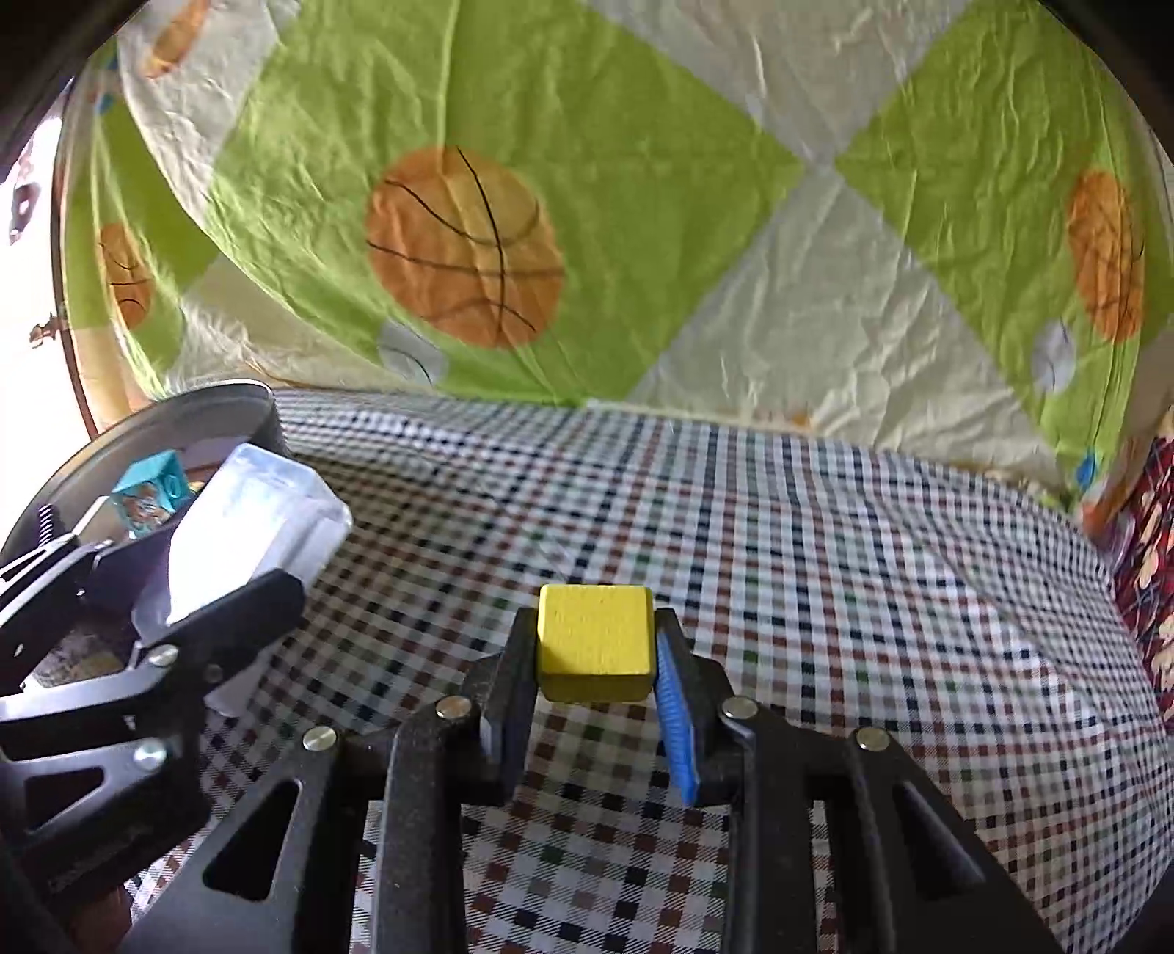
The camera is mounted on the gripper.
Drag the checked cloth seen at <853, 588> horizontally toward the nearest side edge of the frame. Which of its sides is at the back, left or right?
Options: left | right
left
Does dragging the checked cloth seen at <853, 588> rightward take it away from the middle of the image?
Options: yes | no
yes
